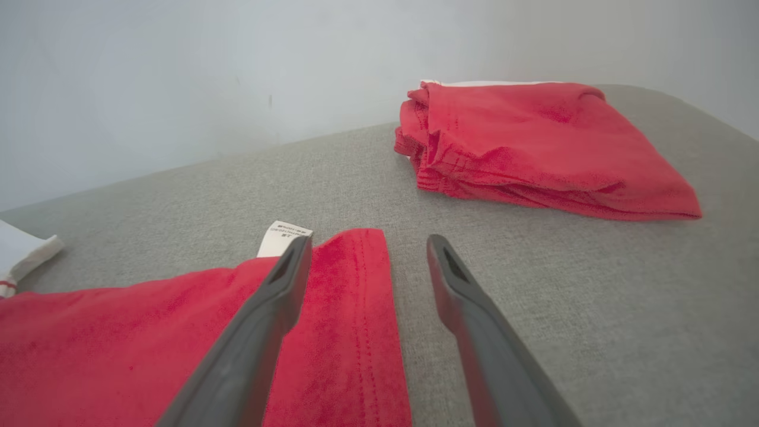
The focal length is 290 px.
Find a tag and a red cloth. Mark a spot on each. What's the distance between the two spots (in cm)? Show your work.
Tag: pixel (283, 232), depth: about 17.6 cm
Red cloth: pixel (531, 146), depth: about 16.3 cm
Difference in the image plane: about 15.1 cm
Depth difference = 17.6 - 16.3 = 1.3 cm
Total distance = sqrt(difference in the image plane^2 + depth difference^2) = sqrt(15.1^2 + 1.3^2) = 15.2 cm
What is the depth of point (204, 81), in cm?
38.7
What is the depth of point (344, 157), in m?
0.23
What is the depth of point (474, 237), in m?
0.16
